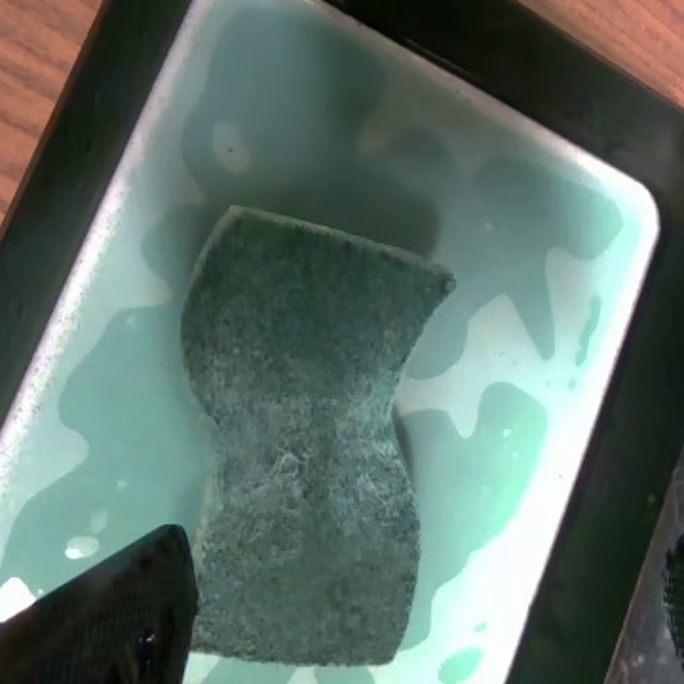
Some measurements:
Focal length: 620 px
Query: In the picture, would the rectangular tray at (x=567, y=143) be moved right or left to get to the dark green sponge at (x=314, y=303)?
Result: left
Query: i want the rectangular tray at (x=567, y=143) where the dark tray at (x=487, y=40) is. how far left/right, up/down and forward/back in camera terms? Measure in cm. Count left and down and forward as positive.
Result: (3.0, -2.1, -2.9)
Query: For reaching the dark green sponge at (x=314, y=303), does the dark tray at (x=487, y=40) go up or down in the picture?
Result: down
